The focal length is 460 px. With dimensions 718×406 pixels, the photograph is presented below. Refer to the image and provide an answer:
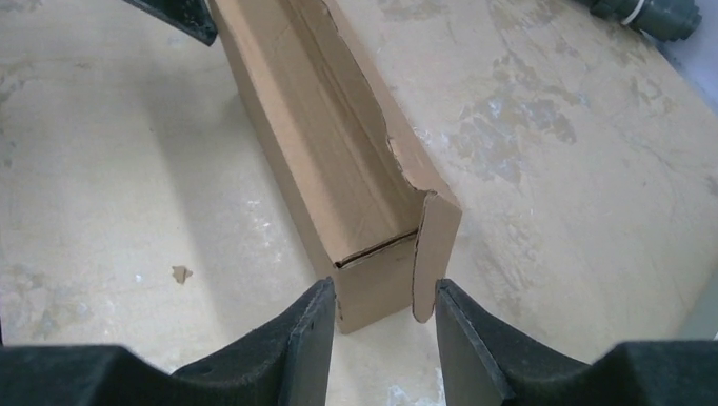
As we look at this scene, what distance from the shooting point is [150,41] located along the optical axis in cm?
48.0

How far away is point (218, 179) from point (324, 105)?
21.0 cm

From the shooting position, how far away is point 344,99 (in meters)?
0.23

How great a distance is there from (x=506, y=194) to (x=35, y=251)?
0.40 m

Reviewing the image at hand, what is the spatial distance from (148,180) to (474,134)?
1.001ft

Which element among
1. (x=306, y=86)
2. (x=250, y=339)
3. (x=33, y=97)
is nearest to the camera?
(x=250, y=339)

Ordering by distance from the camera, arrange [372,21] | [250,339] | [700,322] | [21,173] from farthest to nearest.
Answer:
[372,21] > [21,173] > [700,322] > [250,339]

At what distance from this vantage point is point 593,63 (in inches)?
19.75

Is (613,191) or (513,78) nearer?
(613,191)

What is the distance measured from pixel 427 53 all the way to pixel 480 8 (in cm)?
10.3

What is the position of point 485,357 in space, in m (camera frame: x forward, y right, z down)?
(0.079, 0.022, 0.027)

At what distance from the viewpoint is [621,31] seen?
52.9 centimetres

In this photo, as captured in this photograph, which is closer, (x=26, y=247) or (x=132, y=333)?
(x=132, y=333)

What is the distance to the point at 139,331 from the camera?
1.171 feet

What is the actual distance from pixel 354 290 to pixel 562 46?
1.391 ft

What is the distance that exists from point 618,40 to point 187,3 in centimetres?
47.4

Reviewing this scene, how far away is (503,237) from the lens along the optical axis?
0.40m

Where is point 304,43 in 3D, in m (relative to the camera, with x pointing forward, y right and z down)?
(0.256, -0.030, -0.089)

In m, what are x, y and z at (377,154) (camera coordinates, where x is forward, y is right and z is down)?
(0.219, 0.009, -0.023)

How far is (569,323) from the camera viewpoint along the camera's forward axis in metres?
0.37

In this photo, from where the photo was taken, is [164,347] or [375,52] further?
[375,52]

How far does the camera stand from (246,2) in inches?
10.85

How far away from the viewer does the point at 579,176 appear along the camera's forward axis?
0.43 metres
